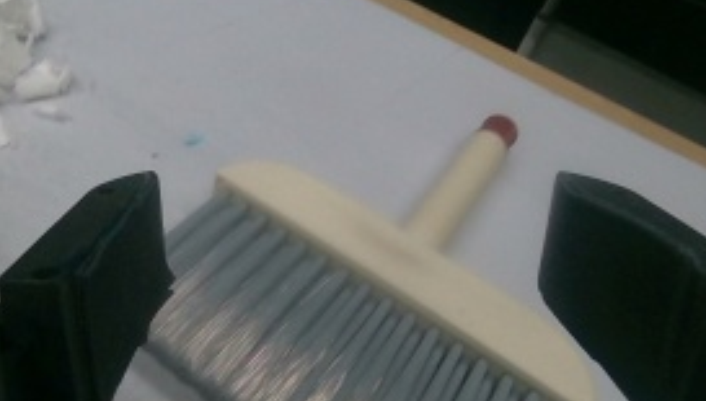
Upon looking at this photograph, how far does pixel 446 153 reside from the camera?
0.332 metres

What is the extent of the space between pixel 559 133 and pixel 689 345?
13.50 inches

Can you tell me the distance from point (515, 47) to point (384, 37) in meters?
1.406

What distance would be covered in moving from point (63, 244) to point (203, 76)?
261mm

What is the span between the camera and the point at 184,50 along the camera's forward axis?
1.080 feet

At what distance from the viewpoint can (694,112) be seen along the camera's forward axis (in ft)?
5.045

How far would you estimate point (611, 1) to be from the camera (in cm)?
151.6

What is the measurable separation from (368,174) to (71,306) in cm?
23.4

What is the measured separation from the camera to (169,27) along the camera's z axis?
13.57 inches

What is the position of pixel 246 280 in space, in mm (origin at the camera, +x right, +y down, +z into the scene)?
(-41, 30, 212)

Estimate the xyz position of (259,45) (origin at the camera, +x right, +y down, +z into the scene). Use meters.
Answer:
(-0.061, -0.101, 0.361)

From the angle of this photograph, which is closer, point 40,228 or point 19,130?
point 40,228

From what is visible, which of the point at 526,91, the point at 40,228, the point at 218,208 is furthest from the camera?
the point at 526,91

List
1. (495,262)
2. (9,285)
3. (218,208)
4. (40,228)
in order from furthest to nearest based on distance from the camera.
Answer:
(495,262), (218,208), (40,228), (9,285)

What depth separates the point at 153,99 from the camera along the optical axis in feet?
0.929

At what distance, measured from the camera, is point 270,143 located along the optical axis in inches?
11.30

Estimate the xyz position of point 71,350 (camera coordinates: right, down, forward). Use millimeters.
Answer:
(-33, 18, 64)

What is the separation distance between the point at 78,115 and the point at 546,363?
0.749 feet

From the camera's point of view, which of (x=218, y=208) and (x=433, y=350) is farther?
(x=218, y=208)

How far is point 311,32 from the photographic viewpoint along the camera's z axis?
0.400 m

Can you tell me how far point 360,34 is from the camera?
422mm

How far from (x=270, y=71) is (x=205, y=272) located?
17.1 centimetres

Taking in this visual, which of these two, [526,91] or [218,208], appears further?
[526,91]
